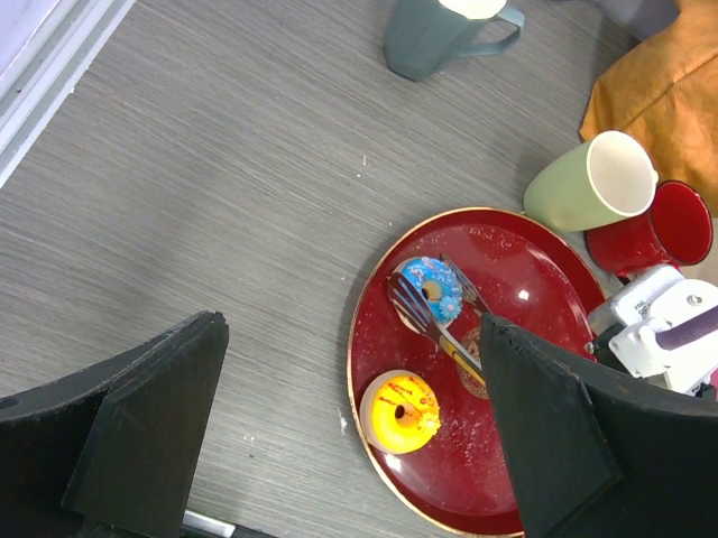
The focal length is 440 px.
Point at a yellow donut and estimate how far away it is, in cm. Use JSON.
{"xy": [399, 406], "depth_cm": 37.6}
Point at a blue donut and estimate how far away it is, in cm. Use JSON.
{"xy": [430, 275], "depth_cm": 38.5}
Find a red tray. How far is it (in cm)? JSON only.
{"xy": [530, 277], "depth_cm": 46.3}
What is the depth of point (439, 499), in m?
0.390
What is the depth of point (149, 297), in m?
0.346
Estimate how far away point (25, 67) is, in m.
0.344
